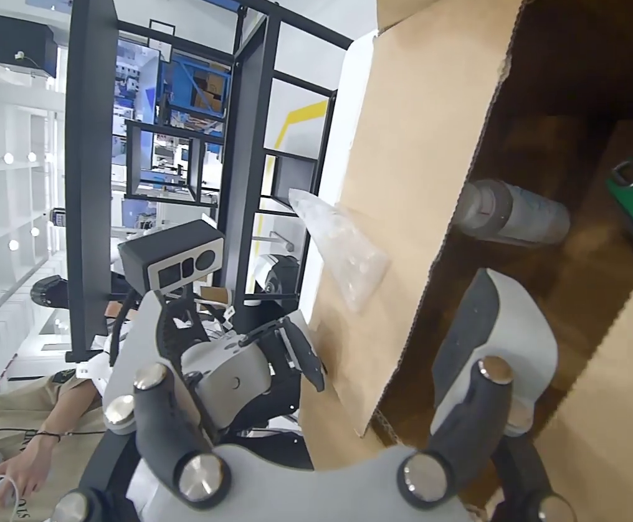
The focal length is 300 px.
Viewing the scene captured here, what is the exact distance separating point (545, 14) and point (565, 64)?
0.051 m

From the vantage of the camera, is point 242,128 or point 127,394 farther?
point 242,128

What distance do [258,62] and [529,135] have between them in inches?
24.16

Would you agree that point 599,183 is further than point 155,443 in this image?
Yes

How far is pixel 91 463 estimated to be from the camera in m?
0.070

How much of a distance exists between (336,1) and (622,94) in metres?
2.133

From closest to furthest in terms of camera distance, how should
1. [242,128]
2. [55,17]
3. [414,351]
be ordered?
1. [414,351]
2. [242,128]
3. [55,17]

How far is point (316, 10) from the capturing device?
6.273 ft

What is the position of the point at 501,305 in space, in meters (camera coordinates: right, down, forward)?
(0.050, 0.013, 0.079)

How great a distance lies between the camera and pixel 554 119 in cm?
22.8

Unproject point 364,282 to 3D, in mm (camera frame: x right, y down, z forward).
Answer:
(31, 15, 194)

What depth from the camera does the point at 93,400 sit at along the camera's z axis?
843 mm

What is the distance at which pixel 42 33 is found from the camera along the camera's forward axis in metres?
2.385

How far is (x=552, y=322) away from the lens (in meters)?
0.228

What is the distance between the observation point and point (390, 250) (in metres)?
0.180

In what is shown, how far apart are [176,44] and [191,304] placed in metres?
0.806

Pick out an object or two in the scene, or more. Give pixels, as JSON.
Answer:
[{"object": "clear plastic bag", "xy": [343, 247]}, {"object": "clear bottle", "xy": [512, 214]}]

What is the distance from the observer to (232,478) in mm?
59
